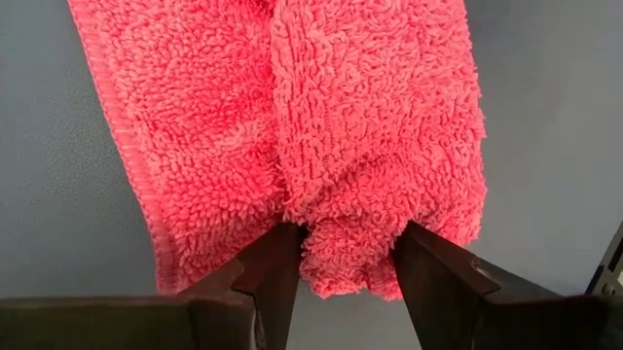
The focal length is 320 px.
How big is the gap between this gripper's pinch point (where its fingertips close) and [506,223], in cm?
7.0

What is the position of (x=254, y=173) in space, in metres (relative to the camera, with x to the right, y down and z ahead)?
(-0.019, -0.001, 0.099)

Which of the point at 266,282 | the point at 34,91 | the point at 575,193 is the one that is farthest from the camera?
the point at 575,193

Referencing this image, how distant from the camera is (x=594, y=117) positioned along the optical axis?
130 millimetres

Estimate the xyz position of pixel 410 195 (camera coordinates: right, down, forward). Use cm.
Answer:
(2.9, 0.5, 9.4)

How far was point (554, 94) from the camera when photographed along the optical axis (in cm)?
12.3

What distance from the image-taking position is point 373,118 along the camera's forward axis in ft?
0.306

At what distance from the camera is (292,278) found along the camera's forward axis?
0.091 metres

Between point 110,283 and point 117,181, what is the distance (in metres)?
0.035

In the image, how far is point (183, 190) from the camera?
9.5 cm

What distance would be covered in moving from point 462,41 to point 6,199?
146 millimetres

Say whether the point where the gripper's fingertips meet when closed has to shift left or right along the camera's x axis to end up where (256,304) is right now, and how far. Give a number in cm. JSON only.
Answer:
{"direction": "left", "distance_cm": 2.1}

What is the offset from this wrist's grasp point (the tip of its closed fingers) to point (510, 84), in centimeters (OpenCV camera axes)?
(6.4, -5.4, 0.8)

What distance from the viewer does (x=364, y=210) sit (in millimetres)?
93

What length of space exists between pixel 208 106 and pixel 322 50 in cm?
3.9

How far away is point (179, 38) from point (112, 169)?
46 mm

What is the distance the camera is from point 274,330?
73mm

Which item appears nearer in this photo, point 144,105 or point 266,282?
point 266,282

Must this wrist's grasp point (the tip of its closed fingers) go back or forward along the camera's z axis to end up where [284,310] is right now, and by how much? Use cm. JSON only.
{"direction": "back", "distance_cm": 2.6}

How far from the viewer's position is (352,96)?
9.2 centimetres

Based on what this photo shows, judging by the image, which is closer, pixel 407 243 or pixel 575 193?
pixel 407 243

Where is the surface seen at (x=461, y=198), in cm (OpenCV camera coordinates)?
(4.6, 0.6, 9.9)

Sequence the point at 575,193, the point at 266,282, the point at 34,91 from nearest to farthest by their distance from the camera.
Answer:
the point at 266,282 → the point at 34,91 → the point at 575,193

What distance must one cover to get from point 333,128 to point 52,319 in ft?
0.241

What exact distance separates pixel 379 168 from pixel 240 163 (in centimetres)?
4.3

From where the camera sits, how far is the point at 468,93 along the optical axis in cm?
9.7
